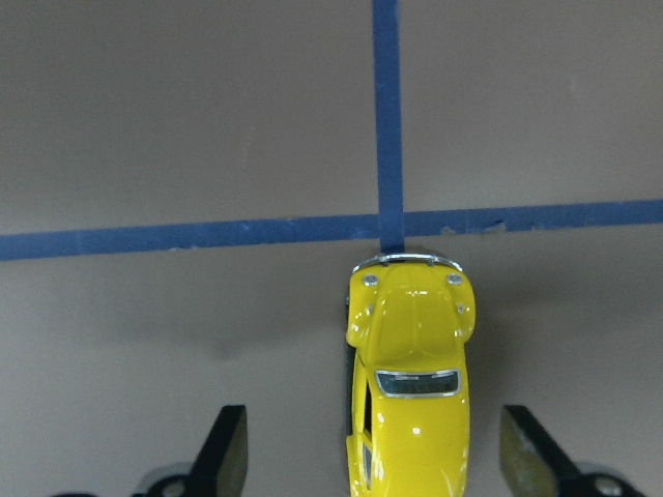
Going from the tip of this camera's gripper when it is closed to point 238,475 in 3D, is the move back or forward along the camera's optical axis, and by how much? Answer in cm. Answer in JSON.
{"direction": "back", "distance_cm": 2.4}

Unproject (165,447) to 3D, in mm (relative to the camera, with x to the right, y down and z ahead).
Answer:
(-71, 84, 200)

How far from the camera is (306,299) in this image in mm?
194

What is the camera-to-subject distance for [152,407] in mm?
197

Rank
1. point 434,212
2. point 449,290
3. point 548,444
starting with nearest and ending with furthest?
point 548,444, point 449,290, point 434,212

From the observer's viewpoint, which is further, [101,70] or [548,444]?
[101,70]

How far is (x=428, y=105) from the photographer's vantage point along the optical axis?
186 millimetres

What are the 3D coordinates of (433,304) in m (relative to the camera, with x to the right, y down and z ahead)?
(0.034, 0.020, 0.168)

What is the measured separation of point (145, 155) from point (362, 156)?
0.273 feet

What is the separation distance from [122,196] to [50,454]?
4.41 inches

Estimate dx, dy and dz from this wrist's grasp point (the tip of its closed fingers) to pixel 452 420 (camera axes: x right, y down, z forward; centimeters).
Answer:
(2.7, 0.0, 0.1)

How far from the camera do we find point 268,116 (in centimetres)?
18.3

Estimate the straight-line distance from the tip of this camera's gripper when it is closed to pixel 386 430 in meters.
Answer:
0.006

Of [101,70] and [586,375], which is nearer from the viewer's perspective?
[101,70]

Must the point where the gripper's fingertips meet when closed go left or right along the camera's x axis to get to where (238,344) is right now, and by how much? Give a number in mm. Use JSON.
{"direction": "left", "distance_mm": 51}

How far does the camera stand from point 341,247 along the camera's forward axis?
19.2 cm

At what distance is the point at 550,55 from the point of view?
0.187 meters

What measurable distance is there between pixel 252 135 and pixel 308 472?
0.143m

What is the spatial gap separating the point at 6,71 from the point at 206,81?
0.240 ft

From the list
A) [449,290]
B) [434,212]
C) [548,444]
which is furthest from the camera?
[434,212]

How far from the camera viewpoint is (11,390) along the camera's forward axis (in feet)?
0.632

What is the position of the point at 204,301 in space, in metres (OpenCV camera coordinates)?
(-0.053, 0.022, 0.192)

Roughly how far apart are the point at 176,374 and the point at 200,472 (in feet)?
0.295

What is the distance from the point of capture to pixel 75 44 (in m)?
0.176

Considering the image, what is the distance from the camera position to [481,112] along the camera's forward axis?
18.8cm

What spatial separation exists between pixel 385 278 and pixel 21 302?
14.3 cm
